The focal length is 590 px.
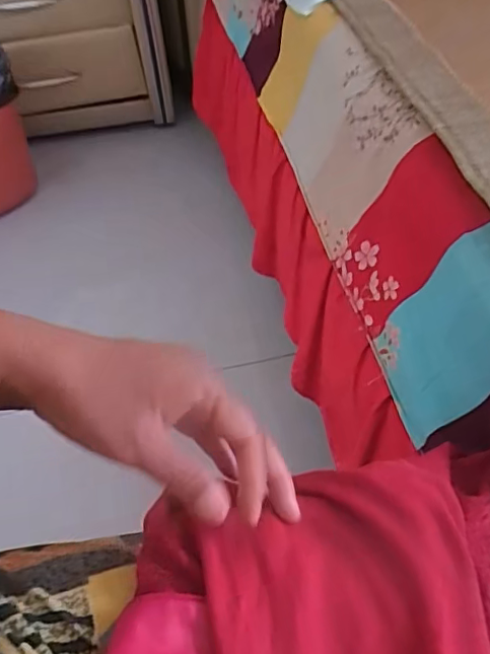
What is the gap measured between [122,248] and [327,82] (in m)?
1.182

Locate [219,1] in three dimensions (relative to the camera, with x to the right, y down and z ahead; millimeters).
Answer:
(-43, -568, 1023)

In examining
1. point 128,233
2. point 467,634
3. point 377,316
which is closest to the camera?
point 467,634

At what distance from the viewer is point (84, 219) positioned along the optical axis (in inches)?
68.18

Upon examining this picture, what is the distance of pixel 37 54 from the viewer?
1354 millimetres

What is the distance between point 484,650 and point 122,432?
0.199 m

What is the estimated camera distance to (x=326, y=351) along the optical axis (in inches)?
25.89

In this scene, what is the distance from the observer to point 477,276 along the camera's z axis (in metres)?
0.451

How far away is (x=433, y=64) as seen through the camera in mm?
574

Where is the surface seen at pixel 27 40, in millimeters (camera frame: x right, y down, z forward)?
(-479, -637, 1330)

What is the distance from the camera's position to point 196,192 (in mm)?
1641

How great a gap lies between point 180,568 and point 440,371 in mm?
272

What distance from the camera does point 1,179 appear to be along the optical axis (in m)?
1.311

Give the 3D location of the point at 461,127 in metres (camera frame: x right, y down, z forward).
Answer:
(0.190, -0.176, 0.503)

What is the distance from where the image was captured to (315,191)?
663 mm

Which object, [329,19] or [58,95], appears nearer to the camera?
[329,19]

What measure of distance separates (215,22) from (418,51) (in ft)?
1.956

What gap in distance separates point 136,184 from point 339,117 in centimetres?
109.3

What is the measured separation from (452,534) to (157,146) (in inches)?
56.65

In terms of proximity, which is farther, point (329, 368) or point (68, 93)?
point (68, 93)

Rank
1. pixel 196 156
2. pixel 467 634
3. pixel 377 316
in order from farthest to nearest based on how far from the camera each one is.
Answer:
pixel 196 156 → pixel 377 316 → pixel 467 634

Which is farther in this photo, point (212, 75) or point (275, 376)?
point (212, 75)

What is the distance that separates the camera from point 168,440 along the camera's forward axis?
289 millimetres
